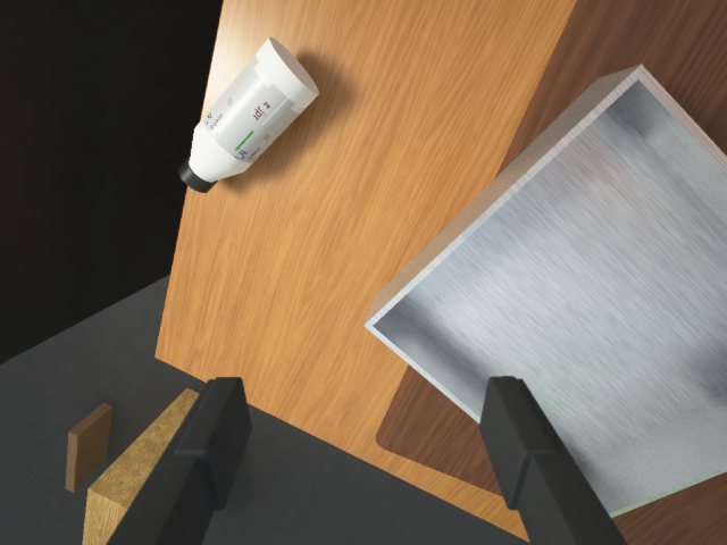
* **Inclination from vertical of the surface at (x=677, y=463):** 0°
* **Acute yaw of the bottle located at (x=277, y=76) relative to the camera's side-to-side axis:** 40°
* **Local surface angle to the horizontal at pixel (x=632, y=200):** 0°
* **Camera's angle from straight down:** 25°
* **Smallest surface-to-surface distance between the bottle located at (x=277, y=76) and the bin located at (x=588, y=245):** 150 millimeters
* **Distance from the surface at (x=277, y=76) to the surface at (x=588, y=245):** 280 millimeters
